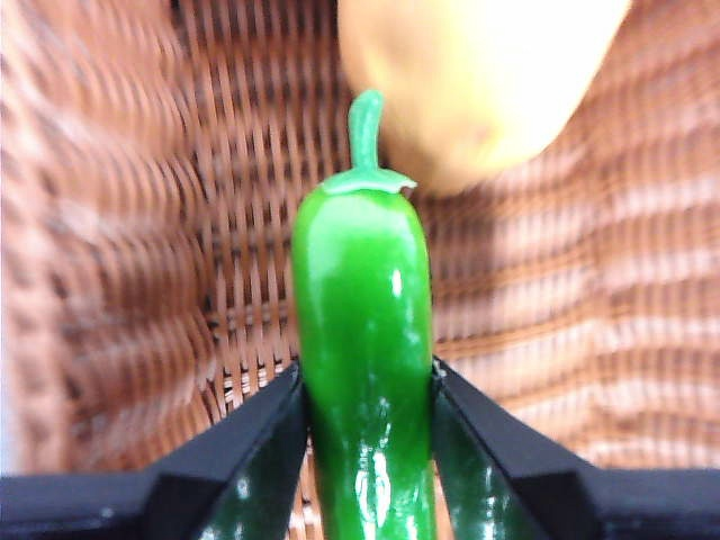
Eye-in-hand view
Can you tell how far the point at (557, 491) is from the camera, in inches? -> about 2.4 in
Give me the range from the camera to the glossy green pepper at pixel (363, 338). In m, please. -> about 0.106 m
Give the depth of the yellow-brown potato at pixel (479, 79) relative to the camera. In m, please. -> about 0.114 m
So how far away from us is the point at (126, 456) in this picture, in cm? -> about 12.5 cm
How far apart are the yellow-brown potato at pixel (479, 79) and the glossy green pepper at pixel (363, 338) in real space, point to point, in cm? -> about 6.3 cm
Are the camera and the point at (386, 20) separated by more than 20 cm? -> no
